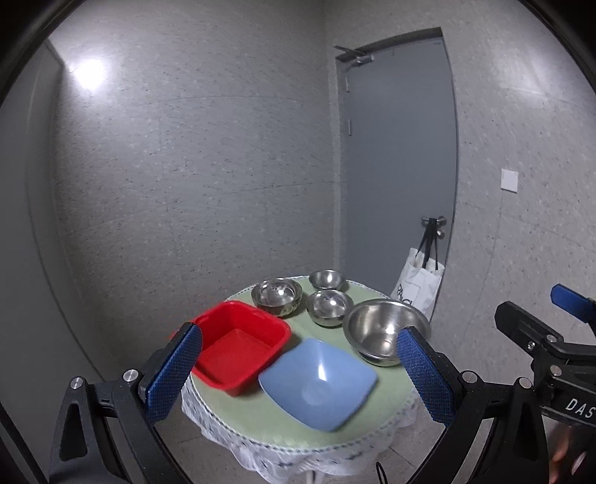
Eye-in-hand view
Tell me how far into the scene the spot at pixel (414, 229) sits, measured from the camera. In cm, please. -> About 128.7 cm from the camera.
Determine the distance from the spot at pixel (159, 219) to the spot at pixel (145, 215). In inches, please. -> 3.8 in or so.
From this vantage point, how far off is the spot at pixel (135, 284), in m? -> 1.220 m or so.
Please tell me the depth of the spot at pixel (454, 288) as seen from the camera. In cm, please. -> Roughly 103.7 cm.
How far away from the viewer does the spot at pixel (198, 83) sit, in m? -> 1.044 m, roughly.
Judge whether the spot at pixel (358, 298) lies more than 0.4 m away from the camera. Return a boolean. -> true
